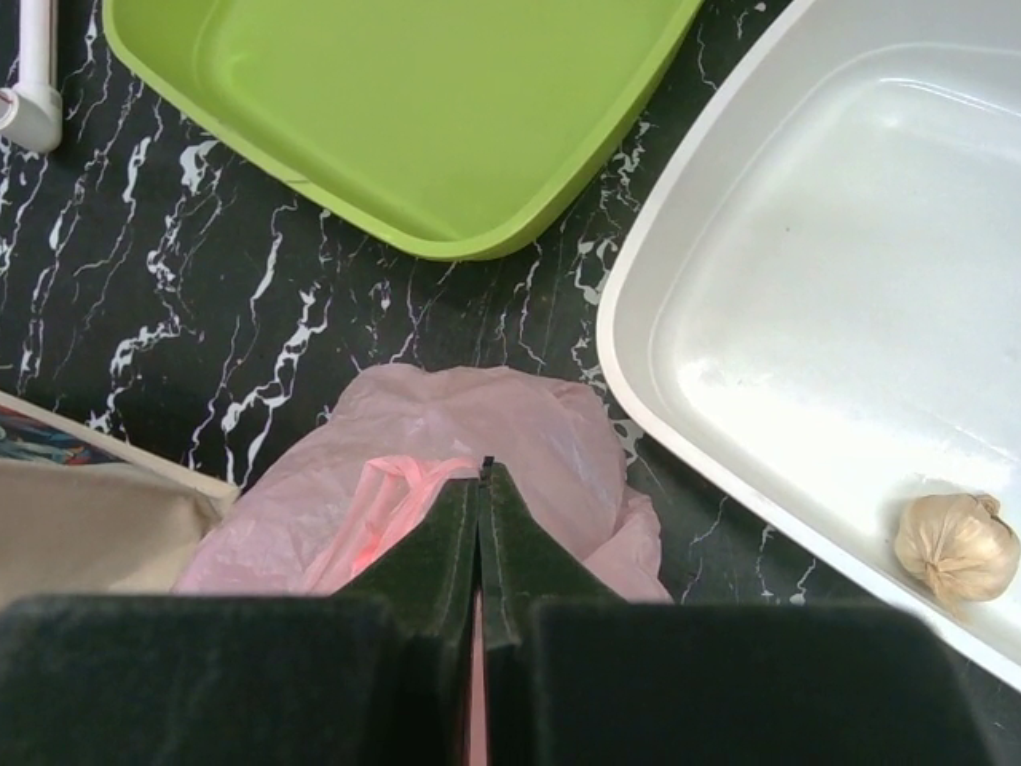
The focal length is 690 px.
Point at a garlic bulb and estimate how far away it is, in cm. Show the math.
Position in the image: (957, 549)
Edge pixels: (930, 496), (985, 598)
Span in the image = √((985 − 930)² + (598 − 496)²) = 116 px
True span ≈ 4.9 cm
Distance from the camera = focal length × true span / span in the image = 690 × 4.9 / 116 = 29.1 cm
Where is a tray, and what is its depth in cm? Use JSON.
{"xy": [437, 112], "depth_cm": 45.3}
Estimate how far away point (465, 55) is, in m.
0.454
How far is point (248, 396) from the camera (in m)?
0.463
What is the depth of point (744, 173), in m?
0.380
